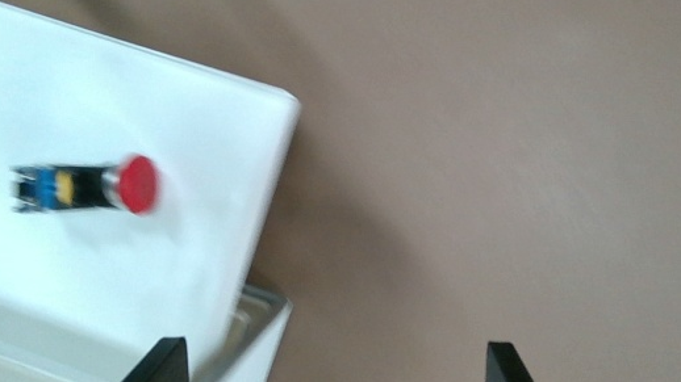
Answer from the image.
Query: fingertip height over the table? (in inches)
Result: 12.0 inches
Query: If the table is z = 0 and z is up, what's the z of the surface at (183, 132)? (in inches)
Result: 5.6 inches
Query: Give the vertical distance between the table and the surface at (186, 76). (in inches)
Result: 5.6 inches
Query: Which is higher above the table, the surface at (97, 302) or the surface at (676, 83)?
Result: the surface at (97, 302)
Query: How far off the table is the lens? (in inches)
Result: 18.3 inches
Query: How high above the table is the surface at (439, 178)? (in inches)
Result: 0.0 inches
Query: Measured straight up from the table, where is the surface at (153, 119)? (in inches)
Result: 5.6 inches
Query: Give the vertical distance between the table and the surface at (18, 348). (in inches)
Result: 5.8 inches
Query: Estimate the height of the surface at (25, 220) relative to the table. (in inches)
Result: 5.7 inches
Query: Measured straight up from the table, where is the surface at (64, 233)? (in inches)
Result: 5.7 inches
